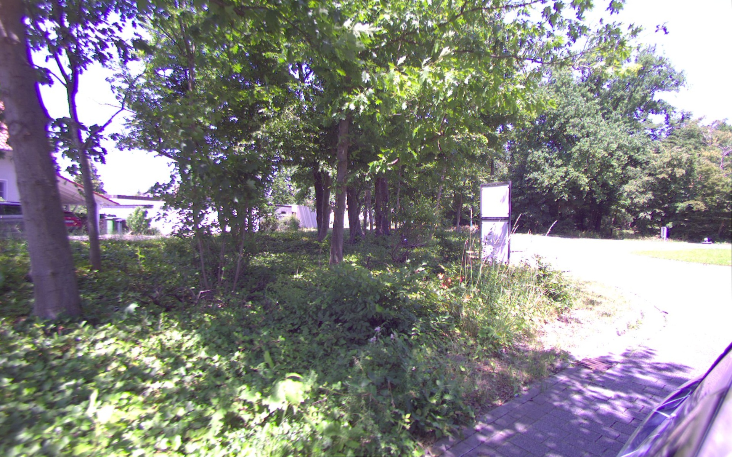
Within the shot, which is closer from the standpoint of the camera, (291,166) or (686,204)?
(291,166)

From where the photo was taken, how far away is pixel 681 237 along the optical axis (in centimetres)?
3115

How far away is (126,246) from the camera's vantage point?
10.8 metres

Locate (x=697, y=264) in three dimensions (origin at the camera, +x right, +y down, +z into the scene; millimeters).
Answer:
(11237, 1291, 12647)

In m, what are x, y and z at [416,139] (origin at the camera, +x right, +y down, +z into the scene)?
(0.99, -1.46, 6.83)

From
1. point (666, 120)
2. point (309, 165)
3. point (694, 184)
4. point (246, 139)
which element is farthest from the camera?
point (666, 120)

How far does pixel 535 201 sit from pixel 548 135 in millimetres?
6902

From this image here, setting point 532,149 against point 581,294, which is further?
point 532,149

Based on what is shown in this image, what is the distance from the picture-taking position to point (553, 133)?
125 ft

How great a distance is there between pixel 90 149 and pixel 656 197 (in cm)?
3864

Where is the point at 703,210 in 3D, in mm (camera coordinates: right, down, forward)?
(26697, -1048, 29542)

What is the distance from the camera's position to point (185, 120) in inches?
180

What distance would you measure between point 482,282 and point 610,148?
3615cm

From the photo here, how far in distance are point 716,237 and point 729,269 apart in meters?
24.7

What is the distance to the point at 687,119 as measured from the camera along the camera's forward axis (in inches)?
1376

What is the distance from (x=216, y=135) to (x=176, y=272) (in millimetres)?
6082

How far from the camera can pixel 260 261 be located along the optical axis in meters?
10.1

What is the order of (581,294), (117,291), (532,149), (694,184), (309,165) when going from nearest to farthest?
(117,291) < (581,294) < (309,165) < (694,184) < (532,149)

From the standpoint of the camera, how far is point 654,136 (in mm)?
36241

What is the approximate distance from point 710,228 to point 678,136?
410 inches

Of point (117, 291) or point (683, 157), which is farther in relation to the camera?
point (683, 157)

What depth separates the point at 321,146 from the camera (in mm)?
11405

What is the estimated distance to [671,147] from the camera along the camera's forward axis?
105 ft
